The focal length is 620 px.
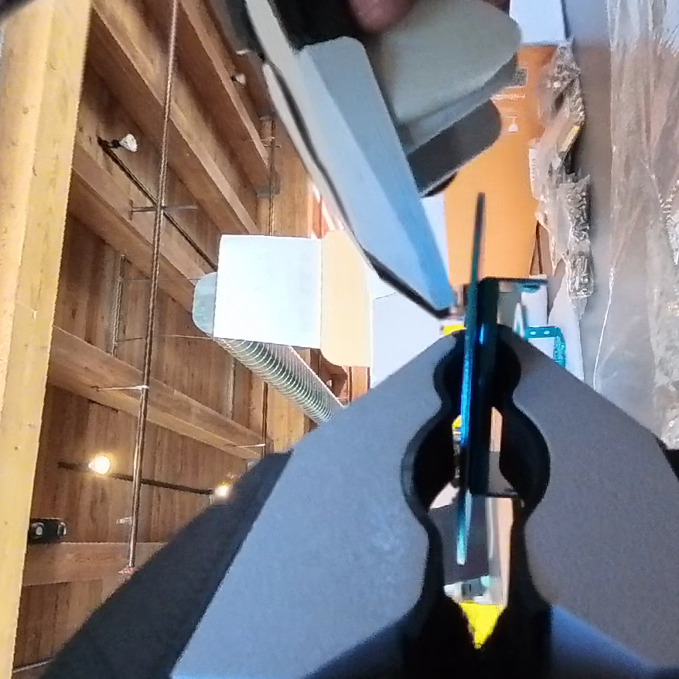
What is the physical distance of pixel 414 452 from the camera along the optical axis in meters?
0.093

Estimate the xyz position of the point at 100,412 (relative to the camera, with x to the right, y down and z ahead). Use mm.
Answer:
(-1620, 590, 5061)

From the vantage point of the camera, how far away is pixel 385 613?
0.069m

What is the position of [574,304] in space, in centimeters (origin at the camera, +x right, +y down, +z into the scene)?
(15.0, -2.0, 36.9)

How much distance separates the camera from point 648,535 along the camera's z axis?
0.072 meters

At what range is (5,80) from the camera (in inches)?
140.92

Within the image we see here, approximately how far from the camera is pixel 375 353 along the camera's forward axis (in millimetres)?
817

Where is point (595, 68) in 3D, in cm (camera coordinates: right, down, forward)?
(14.1, -14.4, 32.5)

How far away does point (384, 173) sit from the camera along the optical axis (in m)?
0.151

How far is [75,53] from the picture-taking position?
384.0 centimetres

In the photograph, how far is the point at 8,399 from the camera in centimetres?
309.5

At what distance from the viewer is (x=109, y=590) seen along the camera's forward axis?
487.6 cm
